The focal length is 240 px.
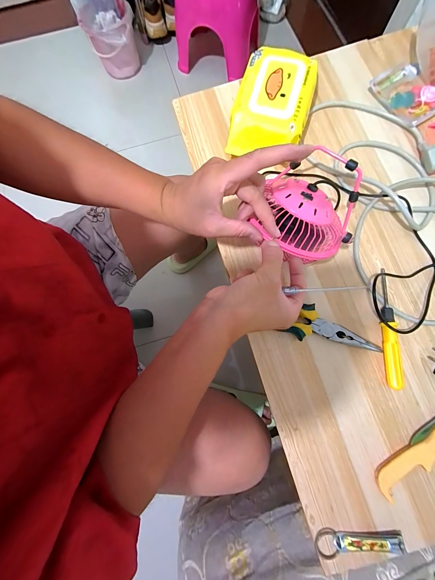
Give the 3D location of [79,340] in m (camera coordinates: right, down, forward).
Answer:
(-0.167, 0.062, 0.293)

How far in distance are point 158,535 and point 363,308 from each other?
4.061 ft

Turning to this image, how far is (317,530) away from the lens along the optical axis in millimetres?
284

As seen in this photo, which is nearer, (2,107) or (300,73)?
(2,107)

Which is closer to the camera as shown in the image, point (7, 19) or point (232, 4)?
point (232, 4)

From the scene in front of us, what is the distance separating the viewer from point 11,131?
22.3 centimetres

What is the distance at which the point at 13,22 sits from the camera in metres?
1.370

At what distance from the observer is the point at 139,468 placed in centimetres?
20.8

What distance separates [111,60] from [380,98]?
1232 mm

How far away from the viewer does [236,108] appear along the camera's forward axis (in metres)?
0.353

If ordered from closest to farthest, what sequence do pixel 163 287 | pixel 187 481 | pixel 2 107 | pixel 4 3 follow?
1. pixel 2 107
2. pixel 187 481
3. pixel 163 287
4. pixel 4 3

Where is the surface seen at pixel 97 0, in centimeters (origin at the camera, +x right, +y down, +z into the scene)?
(-50.3, -121.2, 100.7)

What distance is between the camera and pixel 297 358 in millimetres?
322

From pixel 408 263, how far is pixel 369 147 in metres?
0.191

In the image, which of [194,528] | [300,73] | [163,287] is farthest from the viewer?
[163,287]

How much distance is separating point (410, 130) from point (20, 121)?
0.510 metres

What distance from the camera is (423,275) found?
0.333m

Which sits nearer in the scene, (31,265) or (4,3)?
(31,265)

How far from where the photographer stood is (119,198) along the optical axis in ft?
0.856

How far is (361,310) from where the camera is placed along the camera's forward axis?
1.089 ft

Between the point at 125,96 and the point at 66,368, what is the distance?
1.457m

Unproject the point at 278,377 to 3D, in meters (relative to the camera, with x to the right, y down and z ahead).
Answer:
(0.081, 0.116, 0.319)

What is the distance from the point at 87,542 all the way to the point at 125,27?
1.494 meters
